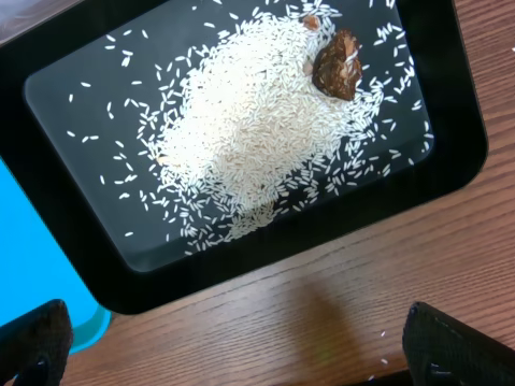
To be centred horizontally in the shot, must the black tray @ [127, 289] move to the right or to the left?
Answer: right
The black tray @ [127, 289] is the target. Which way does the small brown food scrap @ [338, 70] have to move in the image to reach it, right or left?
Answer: left
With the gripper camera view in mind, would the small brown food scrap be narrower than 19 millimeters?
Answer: no
